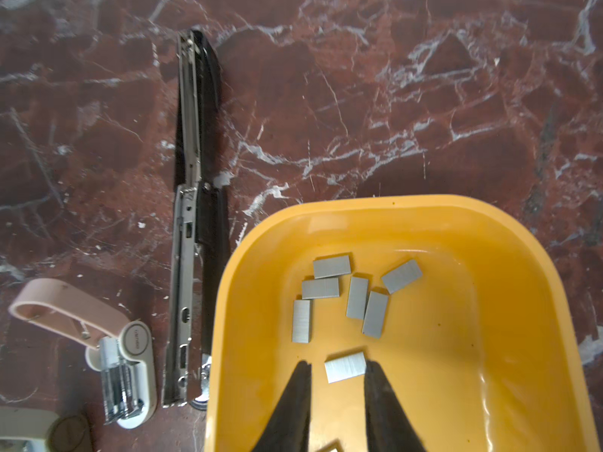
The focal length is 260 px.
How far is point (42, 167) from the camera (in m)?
0.25
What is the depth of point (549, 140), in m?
0.20
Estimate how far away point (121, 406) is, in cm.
17.8
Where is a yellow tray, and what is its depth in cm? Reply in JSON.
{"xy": [373, 203], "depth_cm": 13.3}
